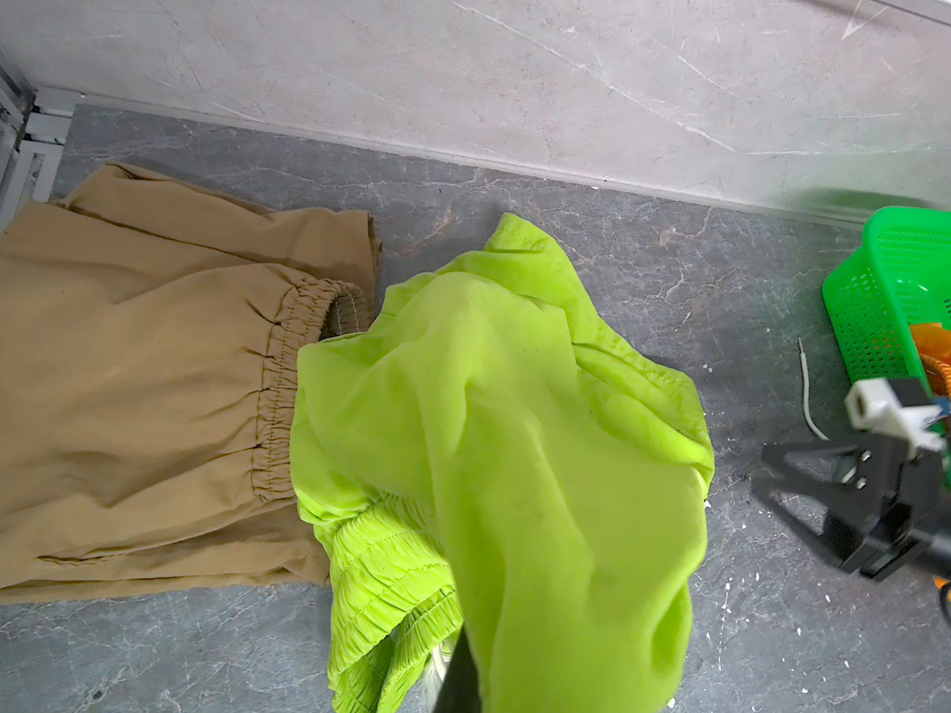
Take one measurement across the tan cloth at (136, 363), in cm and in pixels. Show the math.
Real size ≈ 30.0 cm
Edge pixels: (97, 597), (168, 179)
Size in the image = sqrt((168 - 97)^2 + (597 - 179)^2) = 424 px
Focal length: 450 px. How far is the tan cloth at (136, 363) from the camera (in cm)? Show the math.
Distance = focal length * real size / size in the image = 450 * 30.0 / 424 = 31.8 cm
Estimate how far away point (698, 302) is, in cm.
53.0
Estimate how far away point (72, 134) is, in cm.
40.0
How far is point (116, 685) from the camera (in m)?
0.304
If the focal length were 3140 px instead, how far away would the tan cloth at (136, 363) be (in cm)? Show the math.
Distance = focal length * real size / size in the image = 3140 * 30.0 / 424 = 222.2 cm
